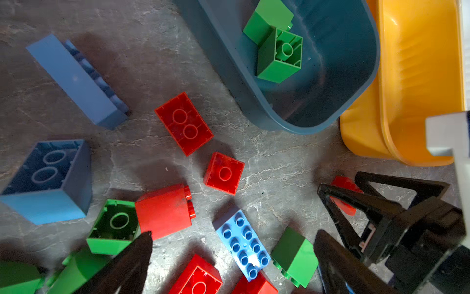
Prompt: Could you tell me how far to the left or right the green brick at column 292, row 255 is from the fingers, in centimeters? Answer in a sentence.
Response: Taken left-right from the claw, the green brick at column 292, row 255 is located 6.5 centimeters right.

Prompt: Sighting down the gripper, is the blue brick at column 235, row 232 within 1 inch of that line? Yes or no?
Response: No

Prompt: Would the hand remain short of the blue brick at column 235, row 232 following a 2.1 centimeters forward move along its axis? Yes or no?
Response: Yes

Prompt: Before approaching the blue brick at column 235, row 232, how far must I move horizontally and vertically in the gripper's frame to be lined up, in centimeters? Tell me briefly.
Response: It's 0.4 centimeters right and 5.9 centimeters down.

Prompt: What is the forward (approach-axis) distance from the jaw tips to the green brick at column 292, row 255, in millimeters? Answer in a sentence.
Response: Only counting the approach direction, the green brick at column 292, row 255 is forward of the fingertip plane by 47 millimeters.

